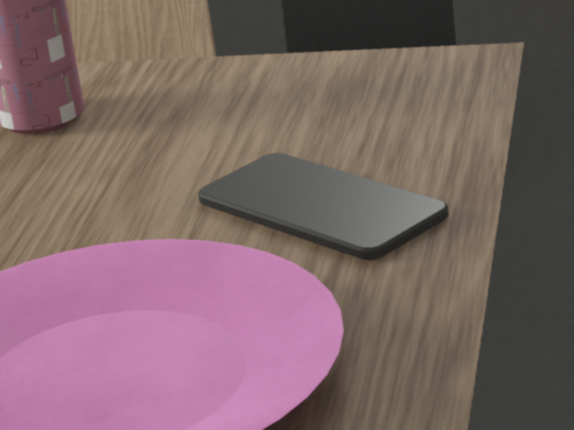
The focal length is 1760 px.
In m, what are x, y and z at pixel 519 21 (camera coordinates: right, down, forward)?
(0.497, -0.415, 3.754)

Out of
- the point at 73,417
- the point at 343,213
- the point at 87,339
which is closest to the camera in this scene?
the point at 73,417

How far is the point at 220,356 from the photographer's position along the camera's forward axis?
949 millimetres

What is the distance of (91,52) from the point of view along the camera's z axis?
1.43 meters

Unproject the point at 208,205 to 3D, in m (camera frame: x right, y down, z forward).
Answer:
(-0.050, -0.006, 1.129)

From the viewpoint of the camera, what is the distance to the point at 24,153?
124.7 centimetres

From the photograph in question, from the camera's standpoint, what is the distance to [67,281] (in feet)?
3.37

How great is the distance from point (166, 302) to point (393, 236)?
14.3cm

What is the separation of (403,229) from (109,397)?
0.737 ft

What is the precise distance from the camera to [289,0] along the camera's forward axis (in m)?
2.74

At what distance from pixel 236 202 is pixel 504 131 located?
7.83 inches

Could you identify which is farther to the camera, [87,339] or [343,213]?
[343,213]

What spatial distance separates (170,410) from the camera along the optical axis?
2.970ft

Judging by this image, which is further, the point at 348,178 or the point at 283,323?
the point at 348,178

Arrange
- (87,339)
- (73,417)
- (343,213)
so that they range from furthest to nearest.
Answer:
(343,213), (87,339), (73,417)

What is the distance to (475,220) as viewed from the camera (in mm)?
1070

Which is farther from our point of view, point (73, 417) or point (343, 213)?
point (343, 213)

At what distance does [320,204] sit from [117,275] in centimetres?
14.4

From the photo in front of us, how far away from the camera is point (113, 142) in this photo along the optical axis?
1.25 m

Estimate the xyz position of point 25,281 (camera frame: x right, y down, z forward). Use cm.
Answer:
(-15.3, 3.9, 102.7)

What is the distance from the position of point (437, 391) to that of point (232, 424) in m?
0.11

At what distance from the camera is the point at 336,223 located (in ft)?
3.51

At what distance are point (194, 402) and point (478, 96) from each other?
42.5 cm
